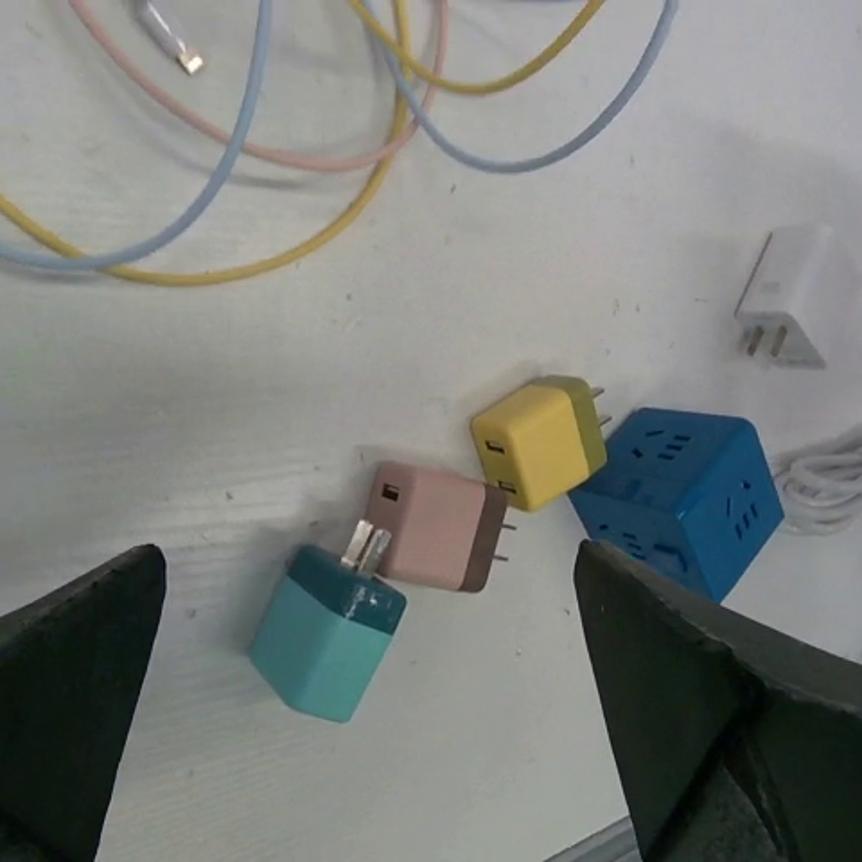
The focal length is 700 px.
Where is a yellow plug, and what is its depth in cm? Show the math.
Location: (539, 444)
Edge pixels: (485, 475), (594, 409)
Apparent size = sqrt((594 - 485)^2 + (475 - 409)^2) = 127 px
True size: about 5.1 cm
Depth = focal length * true size / apparent size = 700 * 5.1 / 127 = 28.1 cm
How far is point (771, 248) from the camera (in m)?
0.368
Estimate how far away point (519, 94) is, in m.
0.274
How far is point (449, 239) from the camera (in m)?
0.264
